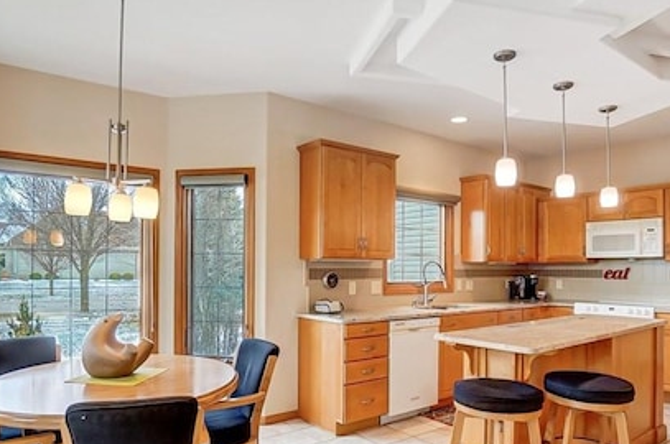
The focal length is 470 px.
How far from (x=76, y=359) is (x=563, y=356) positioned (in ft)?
9.90

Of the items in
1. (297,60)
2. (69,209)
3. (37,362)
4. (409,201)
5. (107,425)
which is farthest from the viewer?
(409,201)

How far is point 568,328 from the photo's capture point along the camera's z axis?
9.83 ft

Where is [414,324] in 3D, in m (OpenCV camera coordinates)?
(0.67, 0.89, 3.98)

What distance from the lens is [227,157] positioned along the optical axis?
3.95m

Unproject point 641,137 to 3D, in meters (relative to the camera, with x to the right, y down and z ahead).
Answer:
(3.32, -0.90, 5.29)

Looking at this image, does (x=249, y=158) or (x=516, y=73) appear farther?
(x=249, y=158)

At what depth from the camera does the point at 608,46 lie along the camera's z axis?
2.70 metres

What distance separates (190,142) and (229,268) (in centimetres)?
111

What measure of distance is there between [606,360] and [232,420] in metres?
2.35

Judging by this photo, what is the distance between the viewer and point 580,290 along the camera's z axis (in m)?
5.77

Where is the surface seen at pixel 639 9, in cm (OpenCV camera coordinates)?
(145, -100, 238)

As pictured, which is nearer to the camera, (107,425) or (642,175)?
(107,425)

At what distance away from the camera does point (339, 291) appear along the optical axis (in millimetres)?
4285

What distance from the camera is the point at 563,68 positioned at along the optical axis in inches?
118

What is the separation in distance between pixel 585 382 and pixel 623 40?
197cm

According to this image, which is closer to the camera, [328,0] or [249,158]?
[328,0]

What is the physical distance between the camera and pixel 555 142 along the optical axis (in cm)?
558

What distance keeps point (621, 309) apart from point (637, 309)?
13 cm

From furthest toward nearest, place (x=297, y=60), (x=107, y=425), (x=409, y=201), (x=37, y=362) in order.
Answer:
(x=409, y=201) → (x=297, y=60) → (x=37, y=362) → (x=107, y=425)

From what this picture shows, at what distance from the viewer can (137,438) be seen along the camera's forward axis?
1518 millimetres

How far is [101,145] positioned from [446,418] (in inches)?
142

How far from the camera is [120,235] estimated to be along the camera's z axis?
3.77 m
